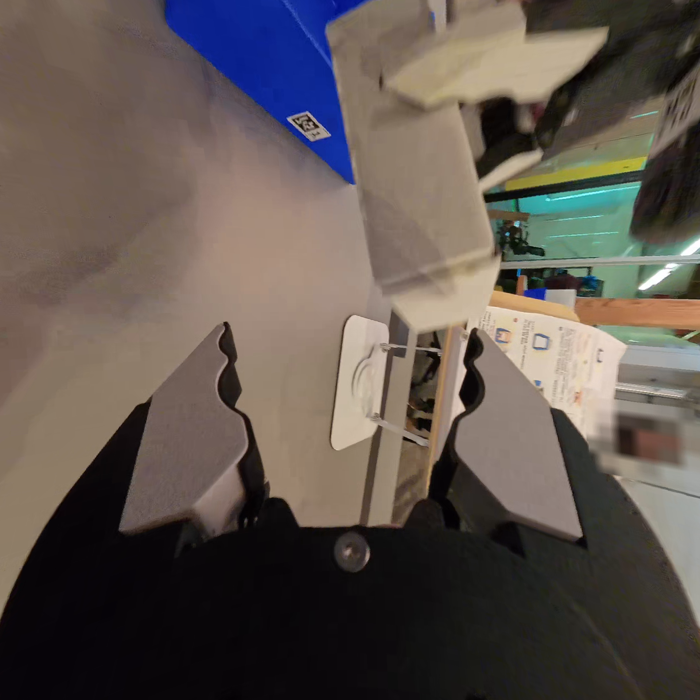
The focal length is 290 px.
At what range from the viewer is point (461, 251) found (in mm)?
124

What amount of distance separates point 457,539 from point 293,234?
0.358 metres

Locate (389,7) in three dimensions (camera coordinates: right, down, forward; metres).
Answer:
(0.019, -0.167, 0.143)

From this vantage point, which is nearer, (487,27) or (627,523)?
(627,523)

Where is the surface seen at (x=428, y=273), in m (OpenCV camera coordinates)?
(0.035, -0.033, 0.129)

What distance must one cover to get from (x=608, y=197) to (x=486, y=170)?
18.245ft

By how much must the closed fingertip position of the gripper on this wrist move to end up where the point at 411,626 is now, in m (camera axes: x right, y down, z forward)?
(0.008, 0.054, -0.111)

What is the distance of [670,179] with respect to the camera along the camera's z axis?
0.143 meters

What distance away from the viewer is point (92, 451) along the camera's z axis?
210 millimetres

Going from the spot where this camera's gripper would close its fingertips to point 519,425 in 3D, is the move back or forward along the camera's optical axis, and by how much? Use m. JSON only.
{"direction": "back", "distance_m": 0.074}

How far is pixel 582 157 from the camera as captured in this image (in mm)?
3112

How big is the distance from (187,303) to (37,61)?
15.7cm

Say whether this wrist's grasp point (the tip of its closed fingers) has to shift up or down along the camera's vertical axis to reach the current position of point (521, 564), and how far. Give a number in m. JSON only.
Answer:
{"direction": "down", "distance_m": 0.050}

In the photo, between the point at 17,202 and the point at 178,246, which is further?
the point at 178,246

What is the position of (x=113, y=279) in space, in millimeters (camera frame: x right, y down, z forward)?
(-169, -51, 210)

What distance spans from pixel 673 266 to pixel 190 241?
18.326 ft

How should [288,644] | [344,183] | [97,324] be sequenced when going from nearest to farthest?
[288,644], [97,324], [344,183]

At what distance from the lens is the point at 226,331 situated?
0.120 meters

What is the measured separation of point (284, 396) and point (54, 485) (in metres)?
0.212

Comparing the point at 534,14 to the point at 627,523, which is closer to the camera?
the point at 627,523

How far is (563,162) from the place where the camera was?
3272mm

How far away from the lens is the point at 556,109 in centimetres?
16.3

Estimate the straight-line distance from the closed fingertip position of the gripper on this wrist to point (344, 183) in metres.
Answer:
0.358

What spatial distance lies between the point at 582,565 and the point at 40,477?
0.280m

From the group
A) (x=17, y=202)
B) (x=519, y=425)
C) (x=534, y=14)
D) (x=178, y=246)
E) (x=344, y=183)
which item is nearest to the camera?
(x=519, y=425)

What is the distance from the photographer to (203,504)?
0.198ft

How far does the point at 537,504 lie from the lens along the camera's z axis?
0.061 m
